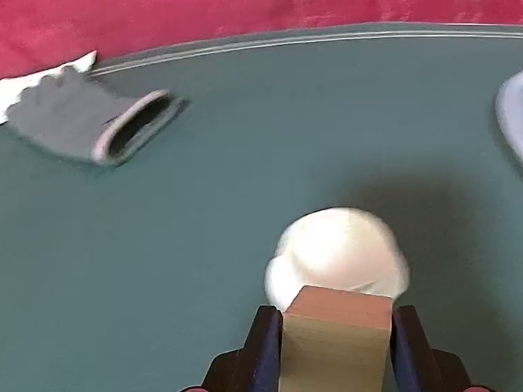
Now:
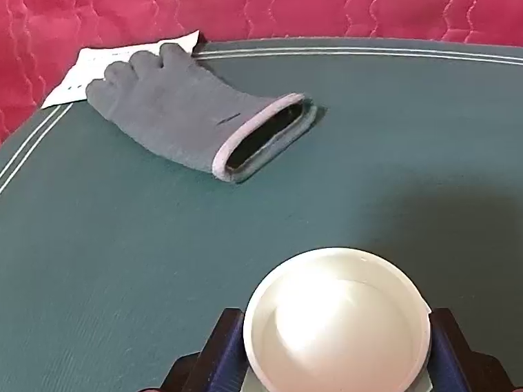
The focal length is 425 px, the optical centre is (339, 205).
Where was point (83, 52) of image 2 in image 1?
[0, 82]
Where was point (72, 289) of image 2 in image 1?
[3, 262]
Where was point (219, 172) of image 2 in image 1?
[99, 159]
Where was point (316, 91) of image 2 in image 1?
[182, 87]
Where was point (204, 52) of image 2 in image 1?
[97, 69]
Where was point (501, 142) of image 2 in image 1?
[331, 105]
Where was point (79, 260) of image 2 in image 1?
[7, 242]
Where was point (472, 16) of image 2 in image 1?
[322, 3]
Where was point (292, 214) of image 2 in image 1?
[156, 183]
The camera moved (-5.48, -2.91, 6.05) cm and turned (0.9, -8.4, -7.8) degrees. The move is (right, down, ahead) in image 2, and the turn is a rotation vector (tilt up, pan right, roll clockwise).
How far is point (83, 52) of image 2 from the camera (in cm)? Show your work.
In image 1: (0, 82)
Lens distortion: too large to triangulate
Depth by eye: about 37.7 cm
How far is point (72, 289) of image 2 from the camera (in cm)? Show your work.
In image 1: (3, 262)
Lens distortion: too large to triangulate
Depth by eye: about 17.7 cm
